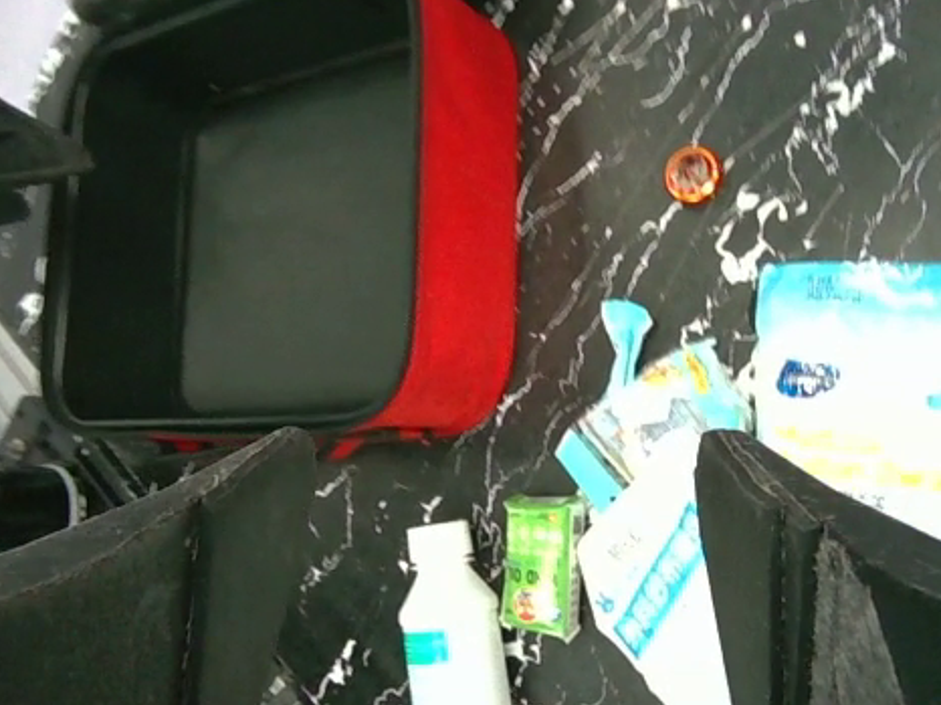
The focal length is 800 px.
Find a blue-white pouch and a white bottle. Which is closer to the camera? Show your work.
Blue-white pouch: at (875, 360), depth ≈ 30.2 cm
White bottle: at (449, 617), depth ≈ 34.8 cm
Comparison: 30.2 < 34.8
Closer: blue-white pouch
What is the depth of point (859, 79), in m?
0.331
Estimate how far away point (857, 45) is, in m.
0.333
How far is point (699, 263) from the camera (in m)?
0.355
